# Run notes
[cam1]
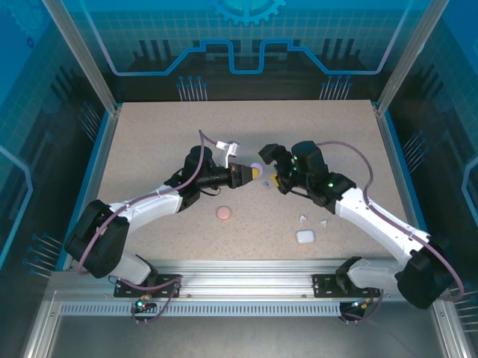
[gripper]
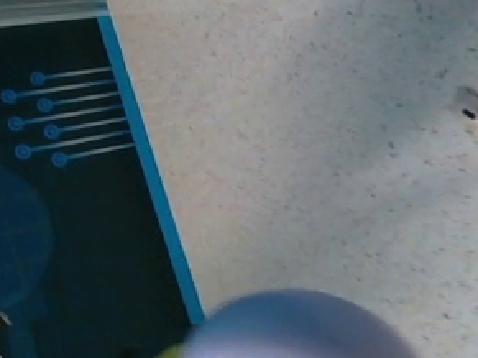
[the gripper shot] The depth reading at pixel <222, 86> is 56.8cm.
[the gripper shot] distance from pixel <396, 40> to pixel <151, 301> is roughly 51.7cm
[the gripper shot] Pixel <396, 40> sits 36.3cm from the camera.
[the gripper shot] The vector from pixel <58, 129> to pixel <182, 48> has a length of 25.7cm.
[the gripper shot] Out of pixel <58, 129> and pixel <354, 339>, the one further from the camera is pixel <58, 129>.
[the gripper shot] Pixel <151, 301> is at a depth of 78.6cm.
